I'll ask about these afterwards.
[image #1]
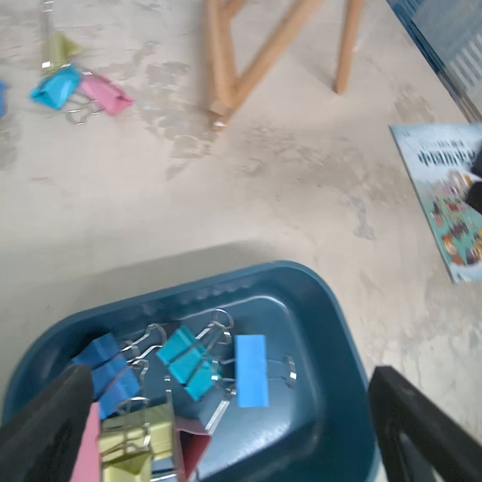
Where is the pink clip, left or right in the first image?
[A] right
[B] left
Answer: B
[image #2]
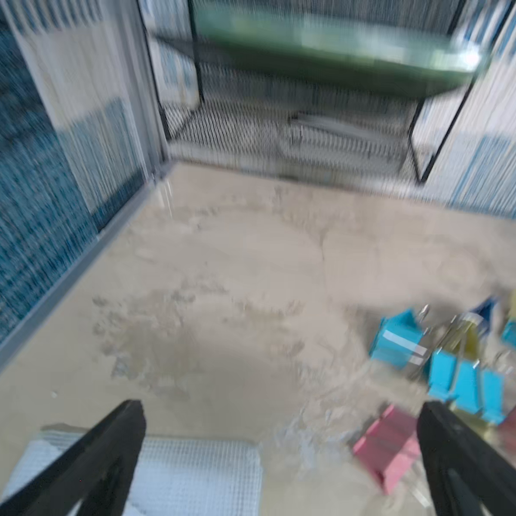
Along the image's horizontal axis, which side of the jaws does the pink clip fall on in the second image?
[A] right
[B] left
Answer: A
